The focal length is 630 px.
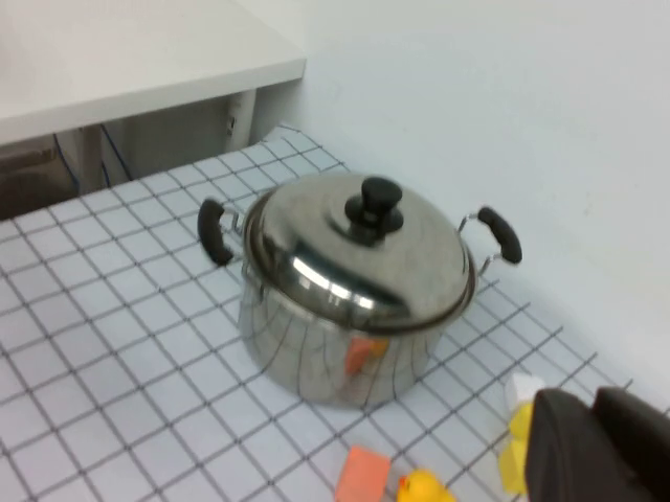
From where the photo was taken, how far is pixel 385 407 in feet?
2.13

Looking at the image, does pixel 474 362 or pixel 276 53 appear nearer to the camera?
pixel 474 362

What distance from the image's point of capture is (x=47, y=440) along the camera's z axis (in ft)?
1.77

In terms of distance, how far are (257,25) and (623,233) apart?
2.193ft

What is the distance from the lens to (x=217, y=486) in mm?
545

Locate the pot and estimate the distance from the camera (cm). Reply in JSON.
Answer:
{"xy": [326, 346], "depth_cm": 55.8}

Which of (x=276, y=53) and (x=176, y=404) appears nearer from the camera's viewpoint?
(x=176, y=404)

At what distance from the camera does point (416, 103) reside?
847mm

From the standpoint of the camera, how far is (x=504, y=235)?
635 mm

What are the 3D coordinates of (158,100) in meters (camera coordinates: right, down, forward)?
(-0.239, -0.225, 0.877)

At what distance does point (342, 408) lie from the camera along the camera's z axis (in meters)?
0.63

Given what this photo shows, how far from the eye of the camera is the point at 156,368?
0.61 metres

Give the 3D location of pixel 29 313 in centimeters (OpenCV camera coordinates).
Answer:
(-29.6, 4.8, 62.6)

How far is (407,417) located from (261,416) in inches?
5.92

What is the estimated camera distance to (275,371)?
0.61 m

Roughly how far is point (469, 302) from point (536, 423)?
19.26 inches

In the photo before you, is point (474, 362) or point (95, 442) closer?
point (95, 442)

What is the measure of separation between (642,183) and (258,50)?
0.60 m
